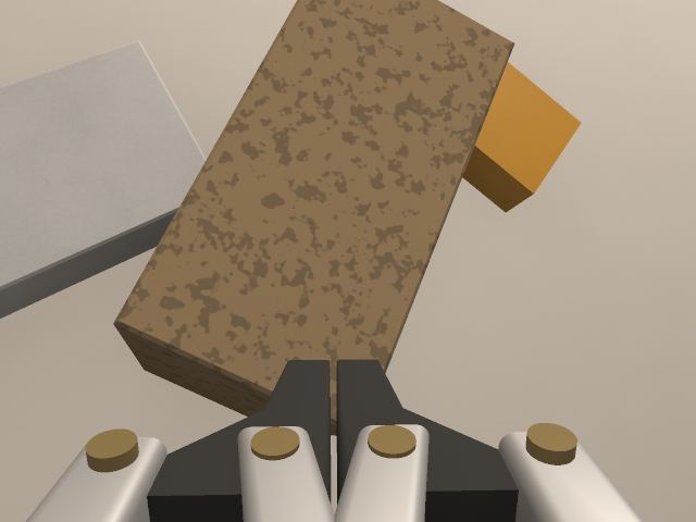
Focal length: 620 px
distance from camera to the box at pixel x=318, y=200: 122 mm.
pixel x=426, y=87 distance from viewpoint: 135 mm.
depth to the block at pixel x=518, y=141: 227 mm.
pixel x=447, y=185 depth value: 130 mm.
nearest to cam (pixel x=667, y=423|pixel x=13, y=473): Pixel x=13, y=473.
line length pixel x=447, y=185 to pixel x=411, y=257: 18 mm.
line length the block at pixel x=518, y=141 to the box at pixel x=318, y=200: 130 mm.
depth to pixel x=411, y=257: 124 mm.
